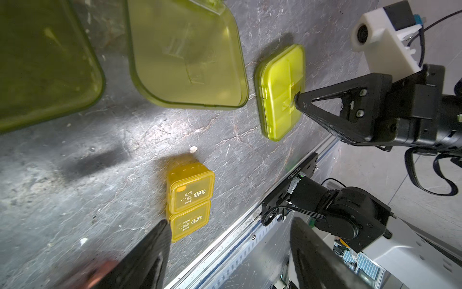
Q1. Operator question: how far should I jog the arm left/right and up/down to center on the yellow-green lid at (279, 73)? I need it in centimetres. Roughly is fine. Digits only. Use signs: + is right and down.
A1. 5, -7

Q2. Along the approach direction, how far must the gripper still advance to reach the yellow-green lid at (279, 73)? I need it in centimetres. Roughly is fine. Digits only.
A2. 11

